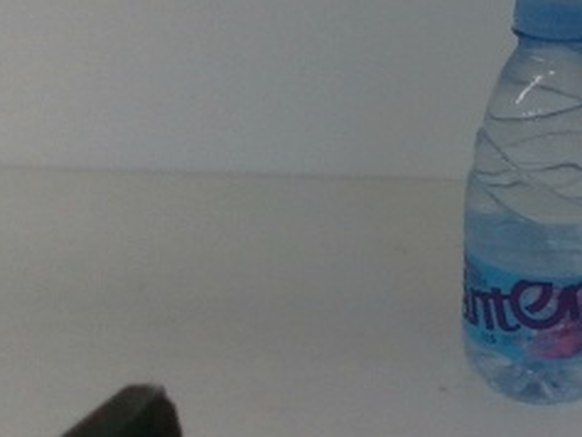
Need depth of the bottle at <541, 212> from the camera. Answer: Roughly 42.4 centimetres from the viewpoint.
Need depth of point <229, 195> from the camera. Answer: Roughly 66.8 centimetres from the viewpoint.
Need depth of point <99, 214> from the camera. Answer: Roughly 64.9 centimetres from the viewpoint.
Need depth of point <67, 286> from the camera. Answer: Roughly 57.2 centimetres from the viewpoint.
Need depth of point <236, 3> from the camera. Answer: Roughly 65.3 centimetres from the viewpoint.
